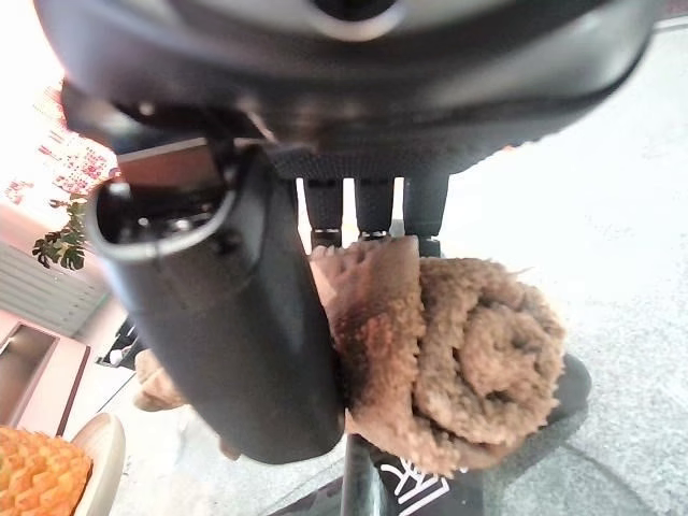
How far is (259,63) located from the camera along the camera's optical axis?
45mm

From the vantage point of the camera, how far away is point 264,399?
2.79 inches

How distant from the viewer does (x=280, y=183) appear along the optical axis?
0.068m

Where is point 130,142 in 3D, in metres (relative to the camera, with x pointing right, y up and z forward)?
(-0.034, 0.020, 0.053)

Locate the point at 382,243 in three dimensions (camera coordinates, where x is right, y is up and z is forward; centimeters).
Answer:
(1.3, 0.8, 10.2)

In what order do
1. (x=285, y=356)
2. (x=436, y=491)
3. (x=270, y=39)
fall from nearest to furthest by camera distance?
(x=270, y=39) < (x=285, y=356) < (x=436, y=491)

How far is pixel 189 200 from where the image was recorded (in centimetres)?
5.9

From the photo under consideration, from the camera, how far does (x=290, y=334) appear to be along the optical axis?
0.068m

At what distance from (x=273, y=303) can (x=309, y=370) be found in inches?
0.85

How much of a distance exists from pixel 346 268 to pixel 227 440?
58mm

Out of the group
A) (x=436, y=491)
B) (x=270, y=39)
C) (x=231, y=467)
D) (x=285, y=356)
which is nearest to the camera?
(x=270, y=39)

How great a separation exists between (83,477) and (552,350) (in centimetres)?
43.3

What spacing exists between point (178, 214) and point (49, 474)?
39.7 cm

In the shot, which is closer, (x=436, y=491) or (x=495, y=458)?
(x=495, y=458)

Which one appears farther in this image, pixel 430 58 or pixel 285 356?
pixel 285 356

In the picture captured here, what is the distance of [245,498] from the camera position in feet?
0.839

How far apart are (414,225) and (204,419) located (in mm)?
96

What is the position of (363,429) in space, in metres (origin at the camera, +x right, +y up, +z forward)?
(0.006, -0.042, 0.084)

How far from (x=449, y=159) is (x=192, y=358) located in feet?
0.214

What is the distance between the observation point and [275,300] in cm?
6.3

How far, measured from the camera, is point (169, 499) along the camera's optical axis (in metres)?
0.306

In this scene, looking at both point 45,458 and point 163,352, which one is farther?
point 45,458

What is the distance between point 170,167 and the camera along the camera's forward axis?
0.179 ft
